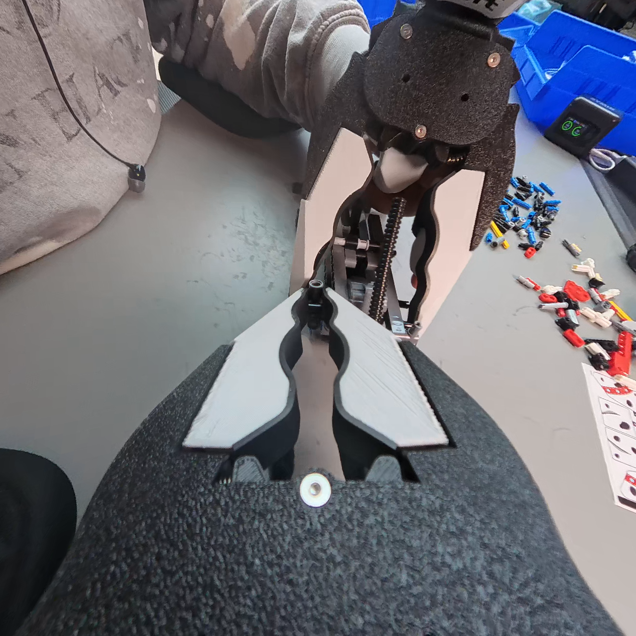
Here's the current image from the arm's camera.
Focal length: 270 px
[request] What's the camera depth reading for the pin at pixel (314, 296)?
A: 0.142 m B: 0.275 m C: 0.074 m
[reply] A
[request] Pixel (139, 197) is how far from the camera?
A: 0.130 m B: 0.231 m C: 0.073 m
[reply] B
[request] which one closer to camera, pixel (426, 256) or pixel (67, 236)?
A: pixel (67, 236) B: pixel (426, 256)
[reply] B
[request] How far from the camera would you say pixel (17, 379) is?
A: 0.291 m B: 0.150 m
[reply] B
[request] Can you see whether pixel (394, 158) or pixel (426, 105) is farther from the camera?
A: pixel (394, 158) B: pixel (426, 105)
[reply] A
